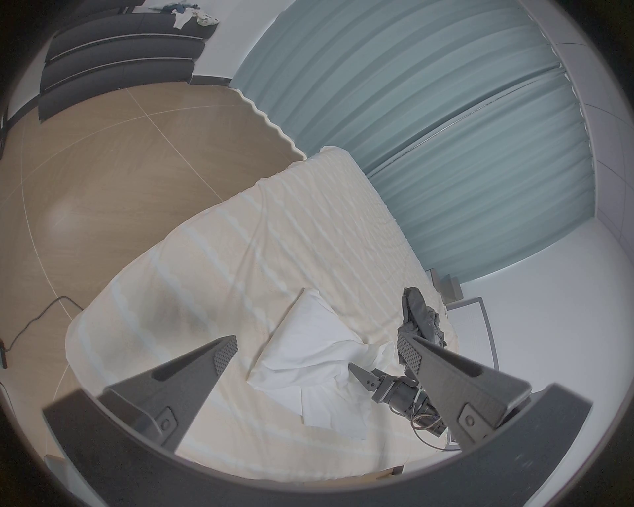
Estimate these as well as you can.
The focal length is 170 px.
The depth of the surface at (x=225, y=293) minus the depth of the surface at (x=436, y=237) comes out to -128 cm.
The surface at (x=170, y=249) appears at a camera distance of 21 cm.
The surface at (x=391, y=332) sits 57 cm from the camera.
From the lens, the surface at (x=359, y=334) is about 44 cm away.
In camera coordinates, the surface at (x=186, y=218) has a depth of 61 cm.
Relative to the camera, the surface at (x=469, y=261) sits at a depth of 154 cm.
